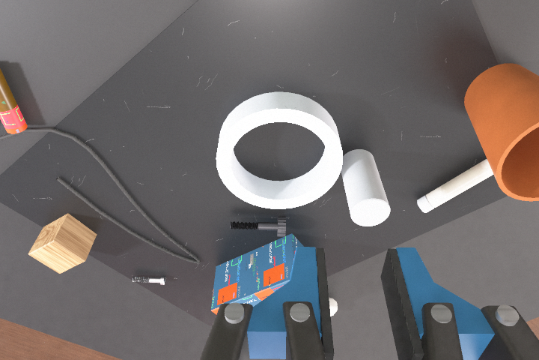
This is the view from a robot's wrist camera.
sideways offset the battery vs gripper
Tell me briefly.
219 mm left or so.
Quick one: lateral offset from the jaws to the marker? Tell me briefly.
Estimate: 129 mm right.
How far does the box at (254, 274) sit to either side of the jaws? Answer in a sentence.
It's 47 mm left.
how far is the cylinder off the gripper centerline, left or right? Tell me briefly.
40 mm right, more or less.
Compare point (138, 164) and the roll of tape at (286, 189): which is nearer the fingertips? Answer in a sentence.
The roll of tape is the nearer one.
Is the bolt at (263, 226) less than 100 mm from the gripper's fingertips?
no
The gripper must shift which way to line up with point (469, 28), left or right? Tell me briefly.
Right!
